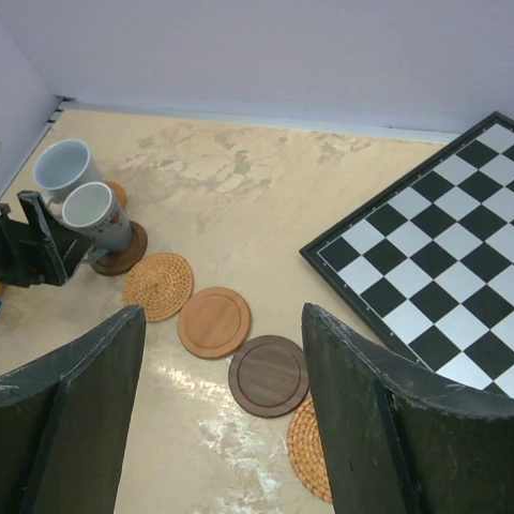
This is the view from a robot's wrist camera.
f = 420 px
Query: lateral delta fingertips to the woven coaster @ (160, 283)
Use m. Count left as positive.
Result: +0.083
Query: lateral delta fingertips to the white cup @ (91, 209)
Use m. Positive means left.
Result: +0.174
